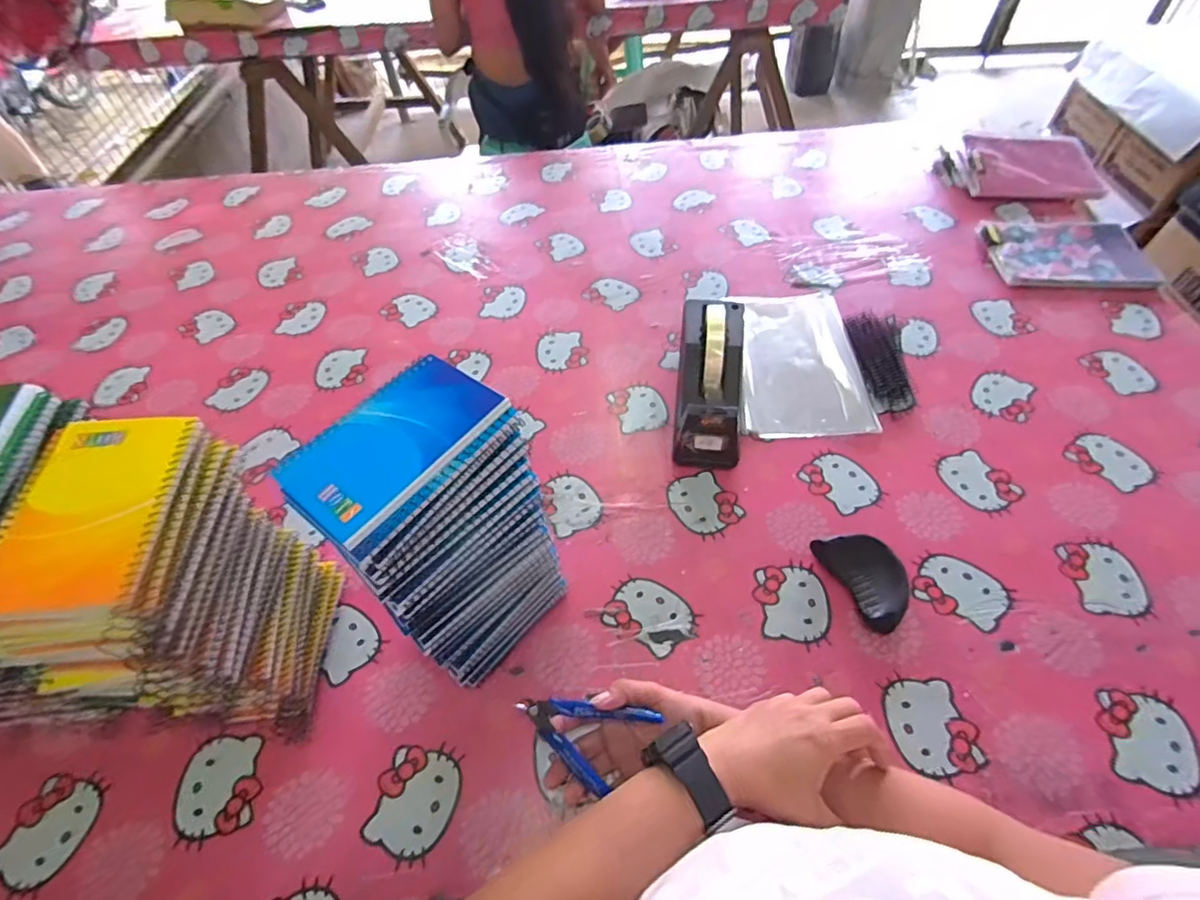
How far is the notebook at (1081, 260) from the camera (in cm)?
85.6
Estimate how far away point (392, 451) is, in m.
0.34
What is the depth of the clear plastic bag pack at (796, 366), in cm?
74.9
